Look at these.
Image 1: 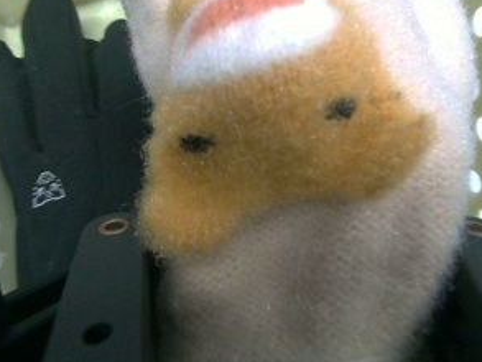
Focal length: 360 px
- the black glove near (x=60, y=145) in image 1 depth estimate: 14.8 cm.
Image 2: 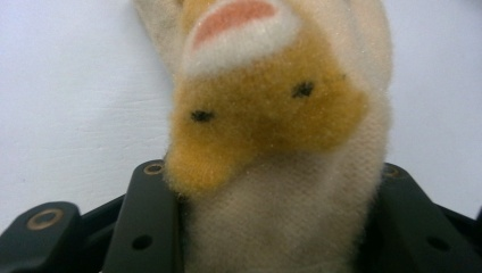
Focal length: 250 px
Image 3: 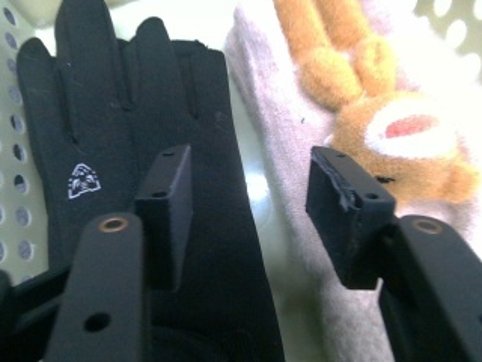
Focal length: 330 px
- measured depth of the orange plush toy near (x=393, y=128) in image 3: 10.0 cm.
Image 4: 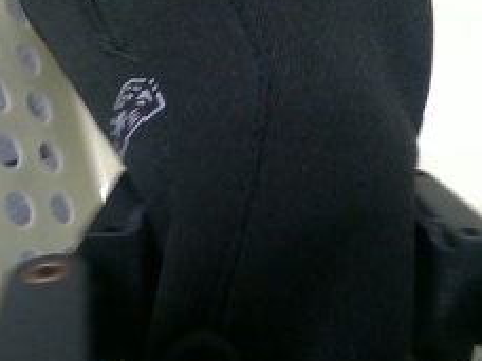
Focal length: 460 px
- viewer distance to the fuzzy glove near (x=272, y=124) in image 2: 5.8 cm.
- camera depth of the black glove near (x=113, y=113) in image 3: 13.5 cm.
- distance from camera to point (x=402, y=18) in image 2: 13.3 cm.
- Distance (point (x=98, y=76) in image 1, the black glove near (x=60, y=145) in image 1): 3.4 cm.
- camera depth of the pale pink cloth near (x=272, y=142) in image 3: 13.6 cm.
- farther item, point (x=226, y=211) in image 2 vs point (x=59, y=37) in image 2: Point (x=59, y=37) in image 2.
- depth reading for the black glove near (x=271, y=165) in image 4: 8.2 cm.
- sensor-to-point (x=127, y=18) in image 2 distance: 12.6 cm.
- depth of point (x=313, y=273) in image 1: 6.5 cm.
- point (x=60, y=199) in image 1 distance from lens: 14.4 cm.
